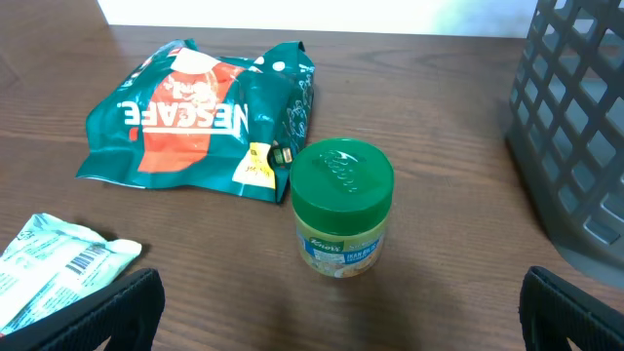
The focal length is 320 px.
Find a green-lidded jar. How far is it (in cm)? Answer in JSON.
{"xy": [341, 171], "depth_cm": 19.9}
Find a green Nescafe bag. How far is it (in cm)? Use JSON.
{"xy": [198, 125], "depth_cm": 29.1}
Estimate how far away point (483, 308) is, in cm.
21.8
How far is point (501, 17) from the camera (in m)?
0.511
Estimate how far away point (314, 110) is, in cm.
39.3
